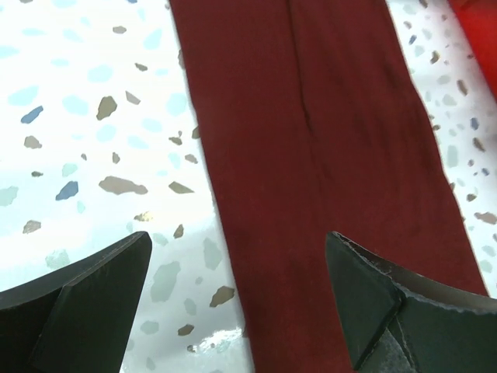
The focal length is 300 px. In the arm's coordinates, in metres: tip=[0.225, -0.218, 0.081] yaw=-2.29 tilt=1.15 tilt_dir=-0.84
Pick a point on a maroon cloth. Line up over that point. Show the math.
Maroon cloth: pixel (316, 135)
Where the gripper would land: (212, 251)
Error right in the image: about 0.085 m
Error up in the image: about 0.100 m
Image right, in the arm's axes = (cos(yaw), sin(yaw)) = (cos(-2.29), sin(-2.29)) = (-0.659, -0.752)
Image up, in the arm's axes = (-sin(yaw), cos(yaw)) = (0.752, -0.659)
Move = error right * image right + error up * image up = 0.085 * (-0.659, -0.752) + 0.100 * (0.752, -0.659) = (0.019, -0.130) m
Target = tip + move = (0.225, -0.218) + (0.019, -0.130) = (0.244, -0.348) m
Length of the move = sqrt(0.019^2 + (-0.130)^2) = 0.131 m
Lined up already (within 0.02 m)? 0.131 >= 0.02, so no
